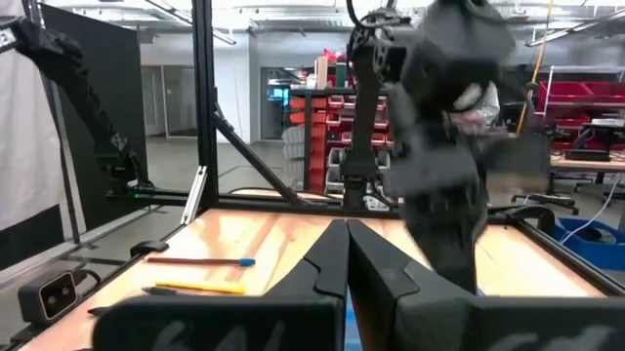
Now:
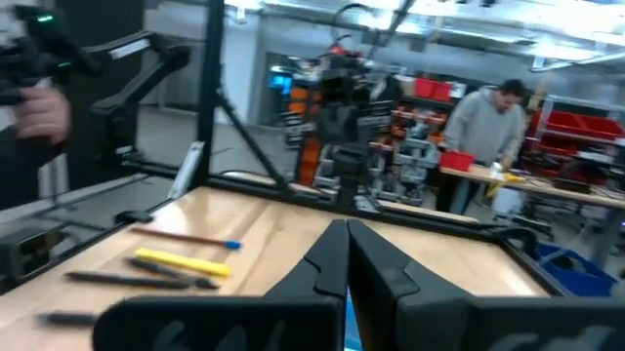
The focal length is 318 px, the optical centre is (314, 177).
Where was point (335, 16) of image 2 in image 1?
[322, 22]
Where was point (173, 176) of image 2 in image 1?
[184, 202]
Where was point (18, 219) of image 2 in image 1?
[45, 263]
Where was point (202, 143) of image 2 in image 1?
[205, 167]
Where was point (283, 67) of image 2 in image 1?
[279, 80]
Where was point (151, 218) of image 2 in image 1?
[167, 246]
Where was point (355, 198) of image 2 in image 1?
[364, 199]
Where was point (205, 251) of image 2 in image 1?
[221, 271]
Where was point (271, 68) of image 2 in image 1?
[269, 82]
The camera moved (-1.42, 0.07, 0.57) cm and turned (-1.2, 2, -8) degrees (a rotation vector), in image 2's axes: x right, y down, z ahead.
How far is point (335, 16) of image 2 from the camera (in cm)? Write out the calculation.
In image 1: (322, 22)
Lens distortion: small
Corrected for the turn = (322, 22) rotated by (1.2, -2, 8) degrees = (333, 16)
Disparity in x = 333 - 335 = -2 px, too small to triangulate
Estimated depth ≈ 470.8 cm
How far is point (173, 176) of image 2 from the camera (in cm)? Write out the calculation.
In image 1: (184, 202)
Lens distortion: small
Corrected for the turn = (184, 202) rotated by (1.2, -2, 8) degrees = (169, 176)
Disparity in x = 169 - 173 = -4 px, too small to triangulate
Estimated depth ≈ 80.9 cm
